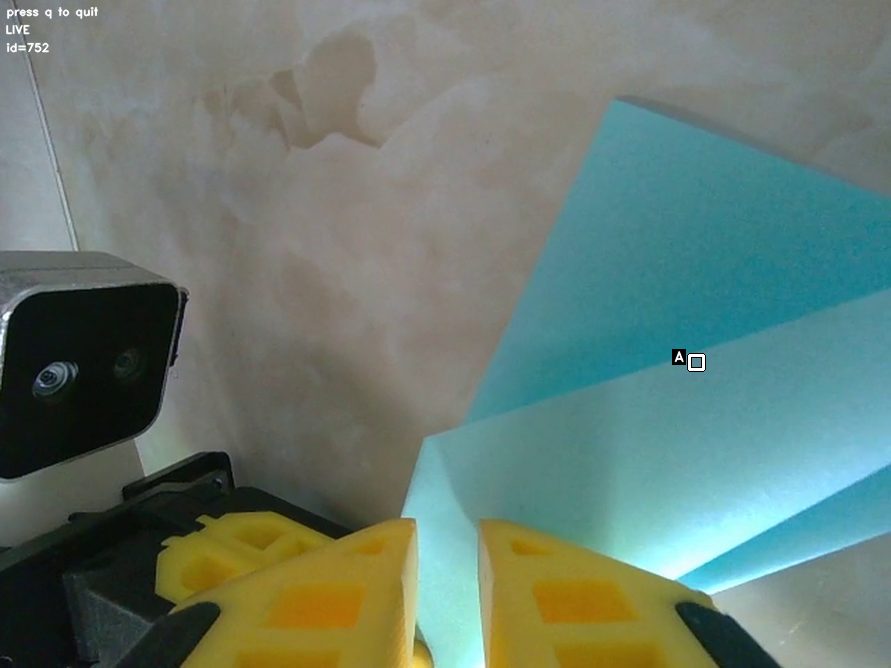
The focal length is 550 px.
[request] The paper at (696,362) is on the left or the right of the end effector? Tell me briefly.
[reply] My answer: right.
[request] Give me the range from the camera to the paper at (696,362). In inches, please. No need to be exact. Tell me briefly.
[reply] Roughly 4 inches.
